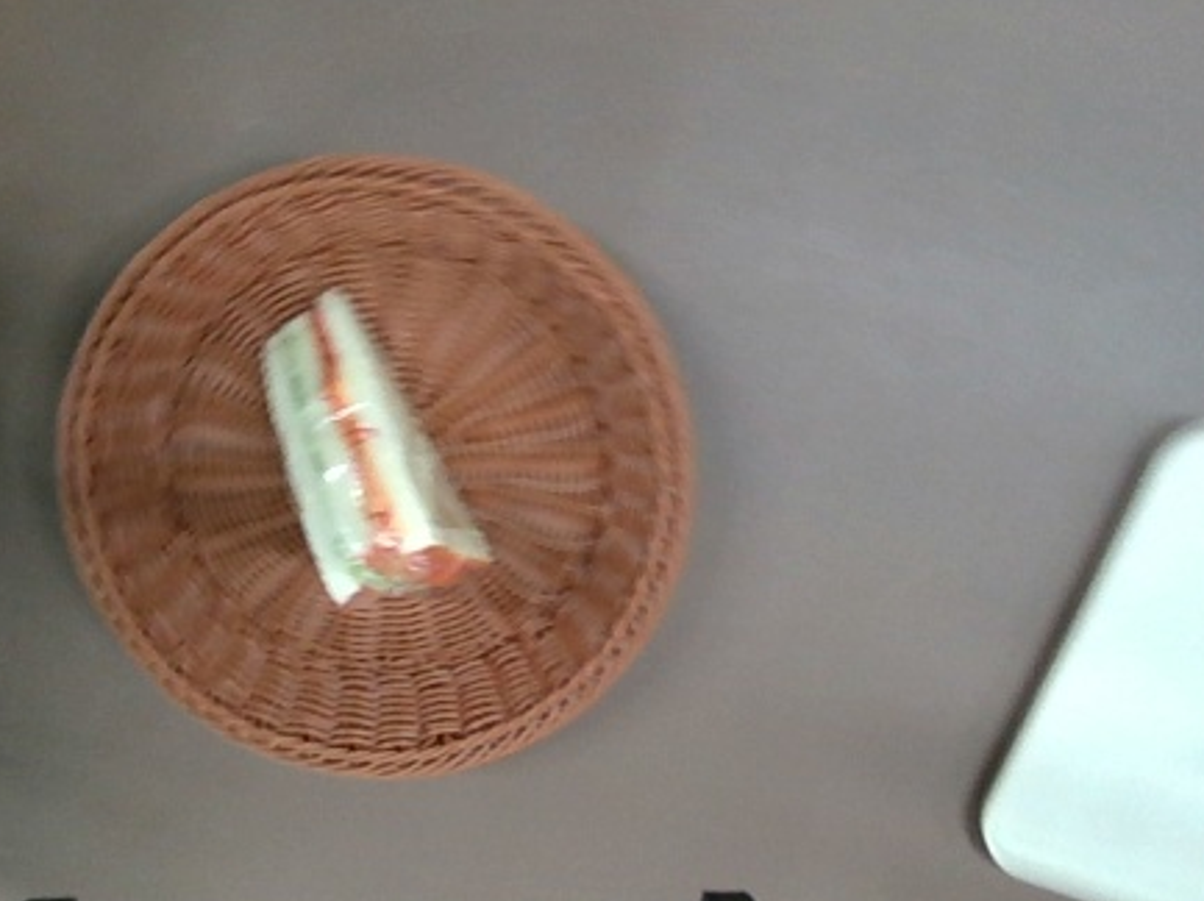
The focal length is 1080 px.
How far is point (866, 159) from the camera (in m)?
0.521
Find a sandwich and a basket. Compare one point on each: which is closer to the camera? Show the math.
Sandwich: pixel (365, 451), depth ~ 44.8 cm
Basket: pixel (563, 607), depth ~ 54.5 cm
Depths: 44.8 < 54.5
Closer to the camera: sandwich
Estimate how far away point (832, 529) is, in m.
0.560
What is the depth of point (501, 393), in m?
0.527
